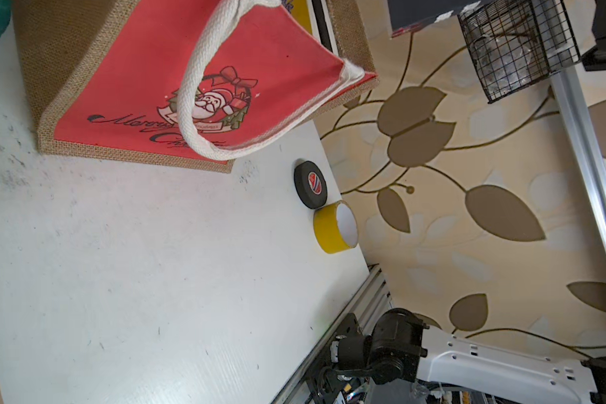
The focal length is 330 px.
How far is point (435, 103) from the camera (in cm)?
67.0
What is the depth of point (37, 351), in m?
0.276
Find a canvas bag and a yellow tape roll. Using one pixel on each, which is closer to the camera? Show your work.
Canvas bag: at (174, 70), depth ≈ 26.9 cm
Yellow tape roll: at (334, 222), depth ≈ 61.5 cm
Compare the depths: 26.9 < 61.5
Closer to the camera: canvas bag
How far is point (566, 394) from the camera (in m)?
0.396
